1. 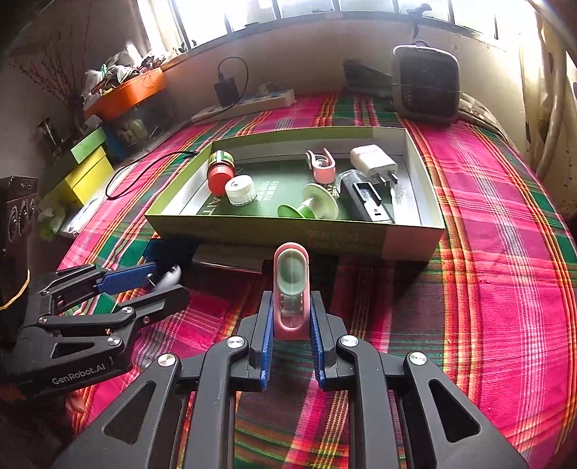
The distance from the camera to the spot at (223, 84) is 0.428 m.
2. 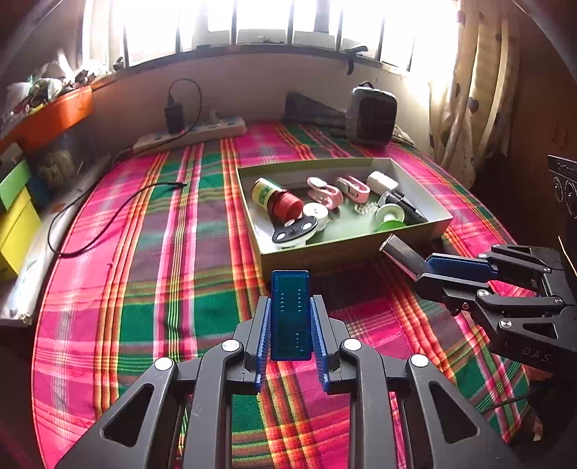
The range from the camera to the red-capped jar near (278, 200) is 0.226 m.
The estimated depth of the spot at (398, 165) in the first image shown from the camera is 0.212 m.
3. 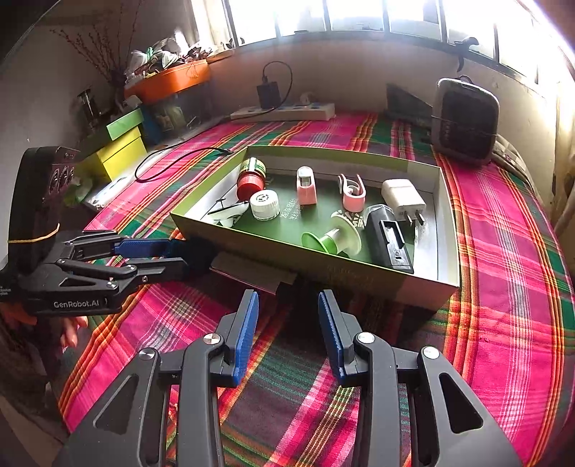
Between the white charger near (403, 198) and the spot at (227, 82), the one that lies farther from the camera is the spot at (227, 82).
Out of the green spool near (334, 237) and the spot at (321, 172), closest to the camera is the green spool near (334, 237).
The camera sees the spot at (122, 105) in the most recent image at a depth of 0.539 m.
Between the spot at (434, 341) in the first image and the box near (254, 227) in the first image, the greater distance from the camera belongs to the box near (254, 227) in the first image.
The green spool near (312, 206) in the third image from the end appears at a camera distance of 0.158 m.
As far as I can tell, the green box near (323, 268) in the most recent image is 0.143 m from the camera.
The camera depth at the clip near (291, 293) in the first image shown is 0.103 m.
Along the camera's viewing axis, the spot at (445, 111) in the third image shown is 0.225 m out.
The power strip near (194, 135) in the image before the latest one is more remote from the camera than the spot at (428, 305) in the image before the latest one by 0.221 m.
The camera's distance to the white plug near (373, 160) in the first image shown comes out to 0.190 m.
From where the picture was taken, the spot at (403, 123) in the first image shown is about 0.291 m away.
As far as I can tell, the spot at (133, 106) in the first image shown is 0.424 m from the camera.
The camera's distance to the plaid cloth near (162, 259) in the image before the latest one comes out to 0.200 m.
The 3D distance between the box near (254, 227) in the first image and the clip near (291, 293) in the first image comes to 0.064 m.
